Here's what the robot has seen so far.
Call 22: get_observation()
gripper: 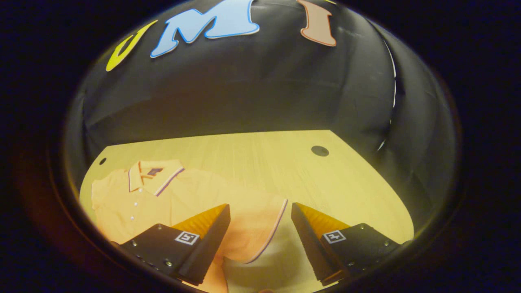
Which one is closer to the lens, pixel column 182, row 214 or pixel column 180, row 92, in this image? pixel column 182, row 214
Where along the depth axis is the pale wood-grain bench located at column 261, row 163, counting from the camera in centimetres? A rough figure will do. 30
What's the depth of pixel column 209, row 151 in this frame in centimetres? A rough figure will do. 33
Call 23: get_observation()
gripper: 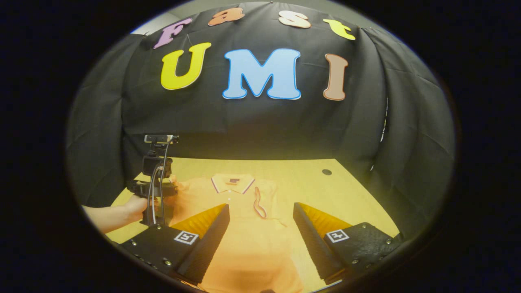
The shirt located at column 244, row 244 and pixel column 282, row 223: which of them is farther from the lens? pixel column 282, row 223
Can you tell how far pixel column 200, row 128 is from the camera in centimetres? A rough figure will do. 58
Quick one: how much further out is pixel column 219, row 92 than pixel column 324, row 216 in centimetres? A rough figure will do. 41
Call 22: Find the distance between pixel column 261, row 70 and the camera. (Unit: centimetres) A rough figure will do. 30
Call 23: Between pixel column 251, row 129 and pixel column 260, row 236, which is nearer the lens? pixel column 260, row 236
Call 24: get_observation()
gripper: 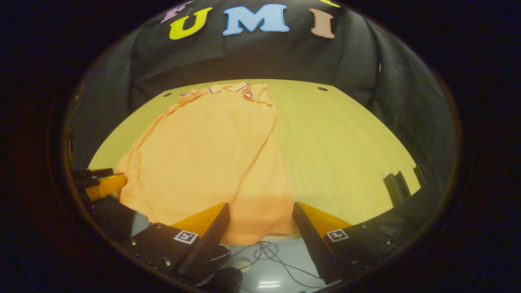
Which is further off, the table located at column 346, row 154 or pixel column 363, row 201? table located at column 346, row 154
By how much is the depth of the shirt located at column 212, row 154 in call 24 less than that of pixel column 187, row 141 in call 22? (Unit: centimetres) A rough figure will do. 16
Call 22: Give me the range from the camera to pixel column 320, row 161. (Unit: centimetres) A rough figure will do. 30
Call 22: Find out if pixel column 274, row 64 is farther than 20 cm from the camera Yes
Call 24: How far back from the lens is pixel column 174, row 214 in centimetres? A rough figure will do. 13
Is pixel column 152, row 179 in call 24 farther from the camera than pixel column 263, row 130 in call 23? No
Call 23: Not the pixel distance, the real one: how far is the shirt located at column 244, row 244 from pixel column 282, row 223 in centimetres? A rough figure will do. 13
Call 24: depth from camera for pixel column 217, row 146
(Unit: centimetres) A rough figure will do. 23
